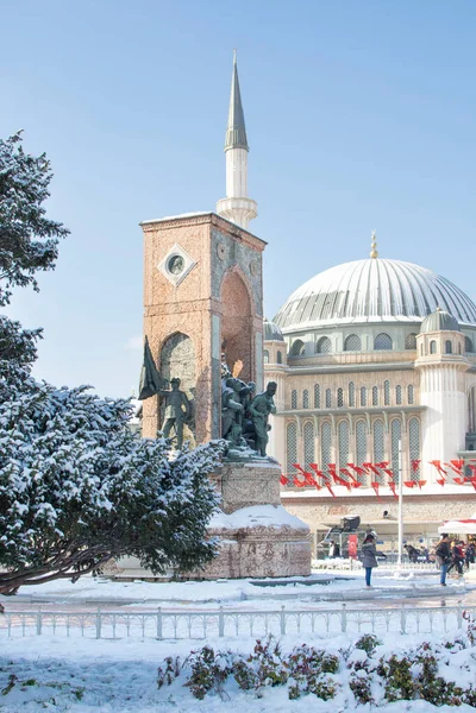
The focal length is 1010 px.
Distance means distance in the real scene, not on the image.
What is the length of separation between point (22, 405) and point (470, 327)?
65959 millimetres

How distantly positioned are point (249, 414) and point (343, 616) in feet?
33.9

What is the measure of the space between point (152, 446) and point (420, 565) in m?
25.3

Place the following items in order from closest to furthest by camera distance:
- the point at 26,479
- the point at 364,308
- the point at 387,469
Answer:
1. the point at 26,479
2. the point at 387,469
3. the point at 364,308

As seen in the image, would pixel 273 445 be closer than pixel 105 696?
No

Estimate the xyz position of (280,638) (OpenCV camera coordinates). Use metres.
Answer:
(0.42, 2.81, 10.04)

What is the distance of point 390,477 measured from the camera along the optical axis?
63938 millimetres

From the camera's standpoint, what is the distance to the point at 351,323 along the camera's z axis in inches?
2736

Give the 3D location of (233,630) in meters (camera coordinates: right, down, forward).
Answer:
(-0.05, 3.18, 11.70)

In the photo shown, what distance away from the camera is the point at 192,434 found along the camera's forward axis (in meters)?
20.1

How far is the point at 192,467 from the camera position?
913 cm

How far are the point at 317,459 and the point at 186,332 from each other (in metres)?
46.3

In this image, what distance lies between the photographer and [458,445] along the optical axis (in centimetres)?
6344

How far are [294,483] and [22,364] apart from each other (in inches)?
2174

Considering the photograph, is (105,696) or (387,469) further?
(387,469)

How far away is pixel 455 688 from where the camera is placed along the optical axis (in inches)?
335

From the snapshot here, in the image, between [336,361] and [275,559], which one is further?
[336,361]

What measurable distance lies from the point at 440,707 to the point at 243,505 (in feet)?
37.5

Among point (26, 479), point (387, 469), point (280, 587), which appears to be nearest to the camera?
point (26, 479)

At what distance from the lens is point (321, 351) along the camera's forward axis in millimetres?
70562

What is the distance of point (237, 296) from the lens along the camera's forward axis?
22406 mm

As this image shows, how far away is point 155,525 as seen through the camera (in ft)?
27.9

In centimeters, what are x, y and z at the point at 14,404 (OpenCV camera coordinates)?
(-175, 38, 792)
